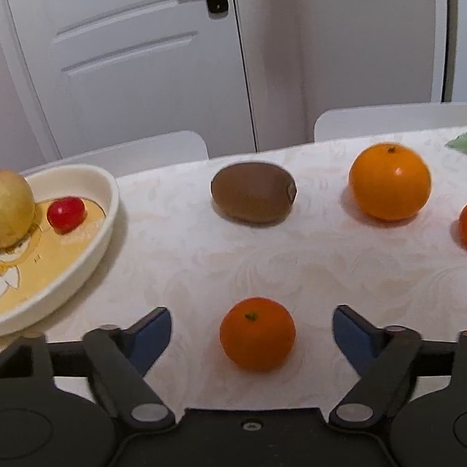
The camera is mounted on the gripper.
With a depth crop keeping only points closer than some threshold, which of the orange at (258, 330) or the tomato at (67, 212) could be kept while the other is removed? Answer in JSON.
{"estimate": "the orange"}
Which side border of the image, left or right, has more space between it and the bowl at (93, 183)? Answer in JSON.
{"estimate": "right"}
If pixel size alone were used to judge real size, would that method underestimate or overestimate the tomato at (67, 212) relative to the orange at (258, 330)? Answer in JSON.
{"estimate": "underestimate"}
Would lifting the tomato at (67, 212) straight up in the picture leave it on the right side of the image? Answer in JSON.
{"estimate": "no"}
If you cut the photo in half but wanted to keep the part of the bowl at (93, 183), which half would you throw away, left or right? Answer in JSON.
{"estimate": "right"}
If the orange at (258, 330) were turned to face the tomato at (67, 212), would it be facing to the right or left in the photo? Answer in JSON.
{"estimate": "left"}
